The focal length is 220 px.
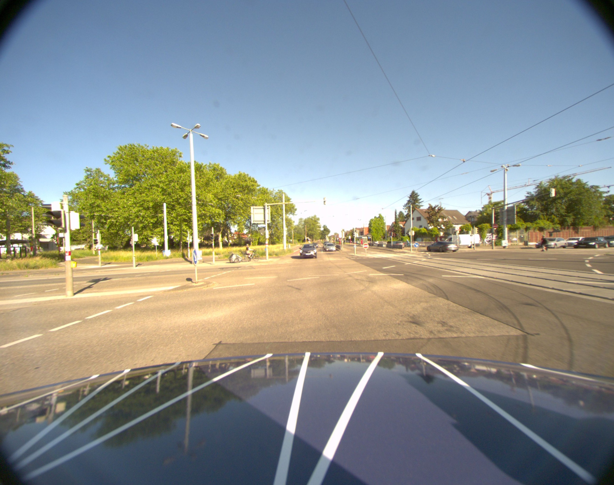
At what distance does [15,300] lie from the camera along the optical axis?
24.4 feet

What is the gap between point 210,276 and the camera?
1204cm

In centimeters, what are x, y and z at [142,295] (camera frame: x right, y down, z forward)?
(-594, 180, 773)

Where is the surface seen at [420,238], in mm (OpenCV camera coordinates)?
(26435, -1520, 50746)

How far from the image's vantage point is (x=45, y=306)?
650cm

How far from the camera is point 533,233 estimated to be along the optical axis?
139 feet

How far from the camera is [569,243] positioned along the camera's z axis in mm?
32136

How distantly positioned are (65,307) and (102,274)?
11264 mm

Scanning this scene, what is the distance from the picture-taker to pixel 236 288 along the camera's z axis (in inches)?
328

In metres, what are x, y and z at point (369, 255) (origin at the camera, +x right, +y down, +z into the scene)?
(7.15, 1.26, 25.32)

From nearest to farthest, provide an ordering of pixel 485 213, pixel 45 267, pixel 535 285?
pixel 535 285
pixel 45 267
pixel 485 213

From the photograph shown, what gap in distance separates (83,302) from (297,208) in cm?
5920

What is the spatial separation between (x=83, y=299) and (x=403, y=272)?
524 inches

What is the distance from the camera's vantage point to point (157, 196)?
30632 millimetres

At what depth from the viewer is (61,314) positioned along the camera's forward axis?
5726 mm

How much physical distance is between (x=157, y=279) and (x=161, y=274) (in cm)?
237

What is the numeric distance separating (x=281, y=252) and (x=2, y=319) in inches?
959

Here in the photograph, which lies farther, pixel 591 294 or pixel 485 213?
pixel 485 213

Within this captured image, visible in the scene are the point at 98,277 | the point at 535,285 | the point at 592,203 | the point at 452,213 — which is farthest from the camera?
the point at 452,213

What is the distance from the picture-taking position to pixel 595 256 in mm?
16163

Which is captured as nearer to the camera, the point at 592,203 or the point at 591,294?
the point at 591,294

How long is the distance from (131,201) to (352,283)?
4079 cm

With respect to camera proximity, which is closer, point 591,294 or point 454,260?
point 591,294
